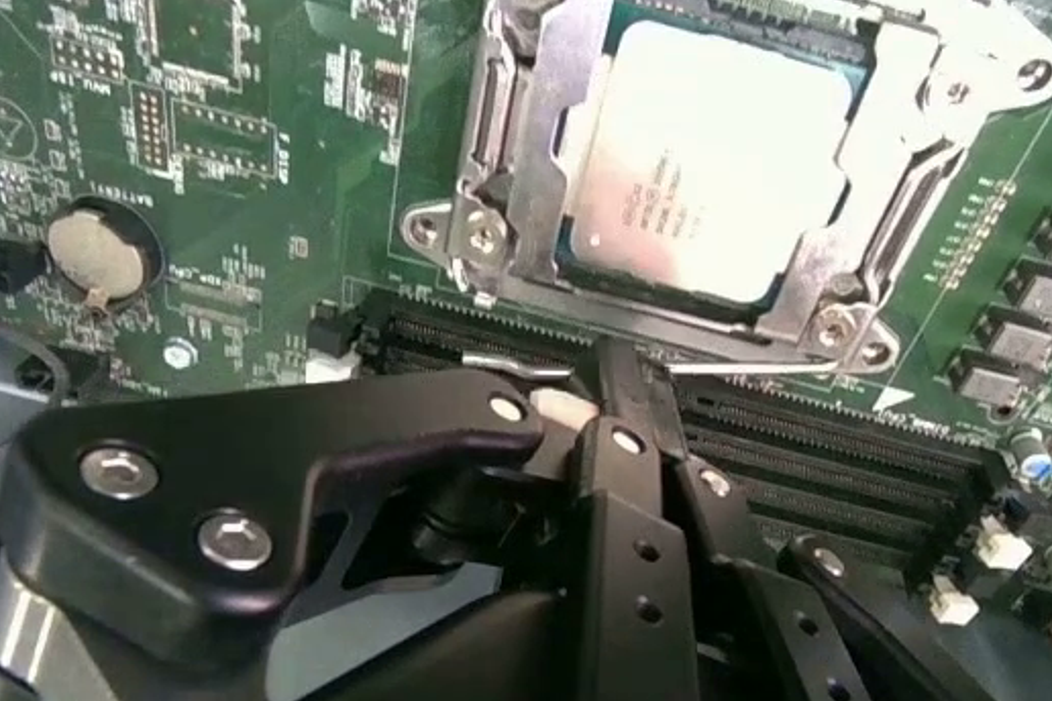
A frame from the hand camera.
Estimate the distance that separates the socket @ column 506, row 188 and the motherboard @ column 223, row 166. Round it.

2 inches

Does the cpu measure wider than 0.96 inches across? Answer yes or no.

yes

What distance separates the cpu from the camera? Round it.

5 inches

